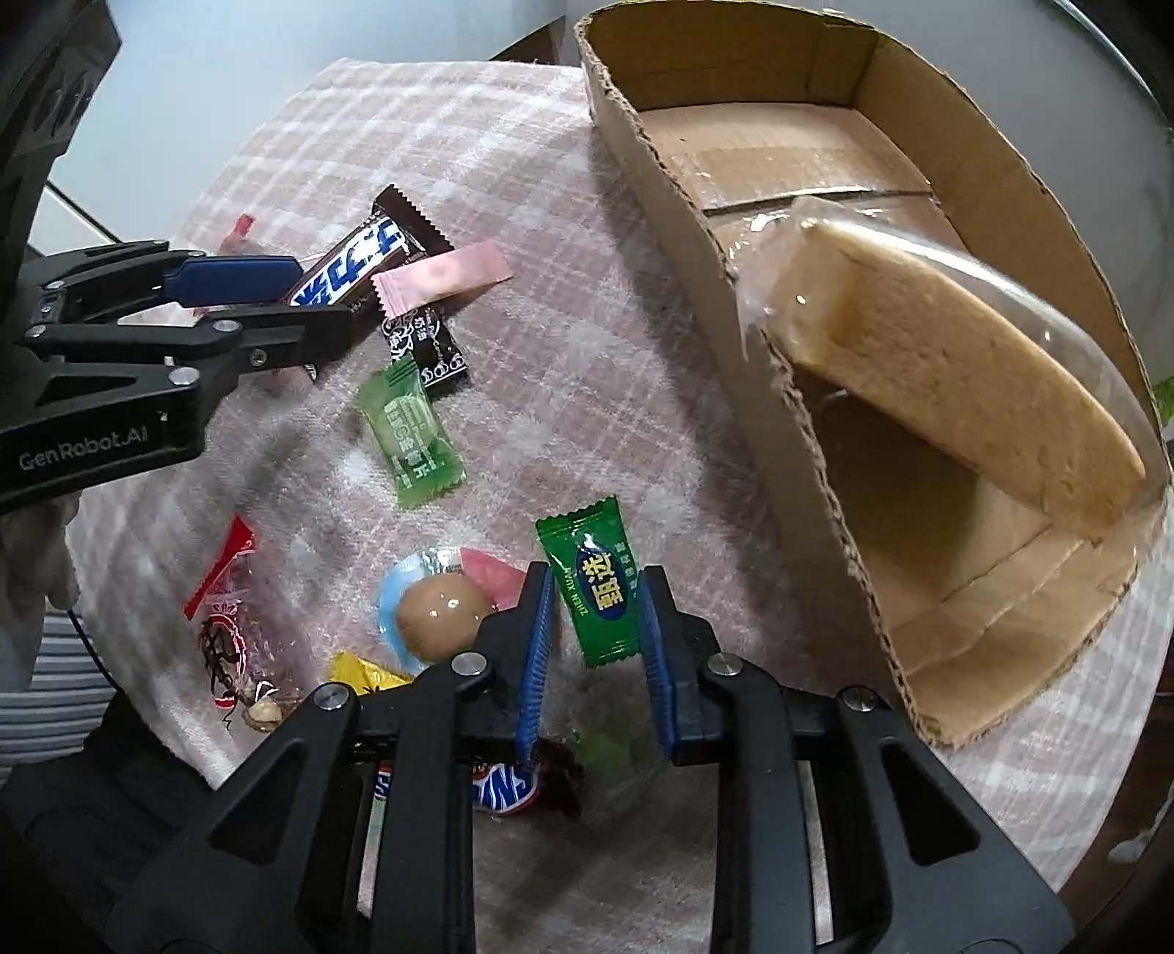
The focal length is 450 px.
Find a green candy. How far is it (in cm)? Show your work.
Pixel: (599, 588)
Endpoints: (575, 511), (624, 658)
Apparent span = √((624 − 575)² + (658 − 511)²) = 155 px
True span ≈ 4.6 cm
Distance from the camera = focal length × true span ÷ apparent span = 450 × 4.6 ÷ 155 = 13.4 cm
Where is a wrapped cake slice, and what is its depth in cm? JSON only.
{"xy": [947, 368], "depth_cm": 6.2}
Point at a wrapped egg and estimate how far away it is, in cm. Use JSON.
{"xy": [441, 606], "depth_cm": 11.9}
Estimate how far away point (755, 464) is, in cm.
13.1
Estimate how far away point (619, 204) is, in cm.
15.8
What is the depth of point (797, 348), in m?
0.072
